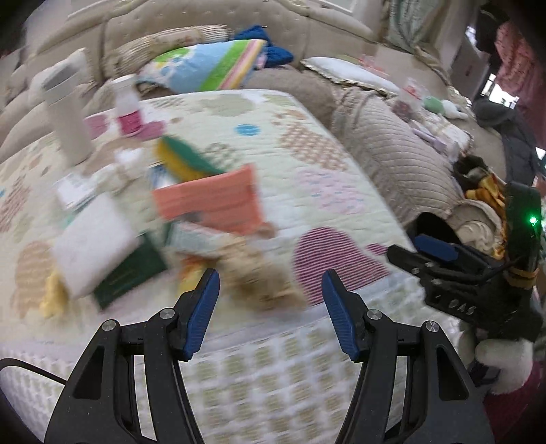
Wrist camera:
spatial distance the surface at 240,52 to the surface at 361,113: 0.689 metres
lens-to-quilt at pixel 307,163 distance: 0.314 metres
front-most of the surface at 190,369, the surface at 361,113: The surface at 190,369
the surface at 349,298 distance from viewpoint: 0.089 metres
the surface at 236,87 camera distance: 0.794 metres
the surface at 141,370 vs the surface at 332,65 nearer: The surface at 141,370
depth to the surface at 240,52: 0.752 metres
